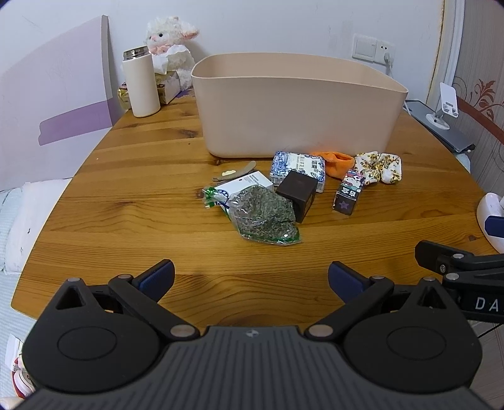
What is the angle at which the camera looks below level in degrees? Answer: 45°.
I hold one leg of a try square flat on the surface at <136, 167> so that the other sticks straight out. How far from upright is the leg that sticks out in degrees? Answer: 0°.
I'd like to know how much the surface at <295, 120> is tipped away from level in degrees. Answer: 85°.
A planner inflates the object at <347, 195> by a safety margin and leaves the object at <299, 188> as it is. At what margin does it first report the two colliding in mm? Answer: 23 mm.
